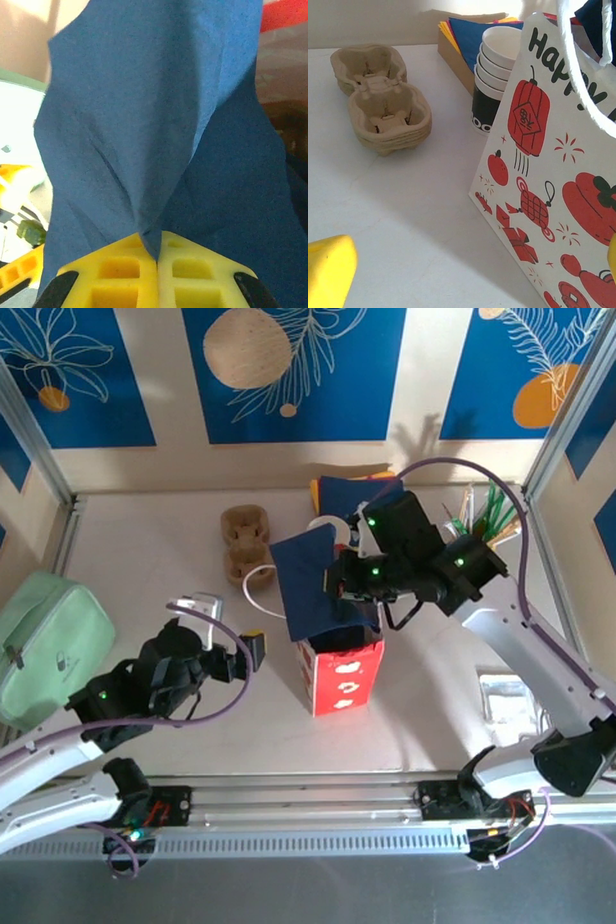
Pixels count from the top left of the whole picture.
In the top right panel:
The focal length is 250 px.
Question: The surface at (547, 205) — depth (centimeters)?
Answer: About 21.2 cm from the camera.

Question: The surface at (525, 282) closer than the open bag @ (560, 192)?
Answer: no

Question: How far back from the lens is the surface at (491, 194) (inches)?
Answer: Roughly 11.8 in from the viewpoint.

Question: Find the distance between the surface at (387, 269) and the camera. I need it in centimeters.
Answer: I'd say 29.7 cm.

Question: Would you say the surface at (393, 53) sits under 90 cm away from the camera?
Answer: yes

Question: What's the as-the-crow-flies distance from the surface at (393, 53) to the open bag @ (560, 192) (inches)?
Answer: It comes to 14.7 in.

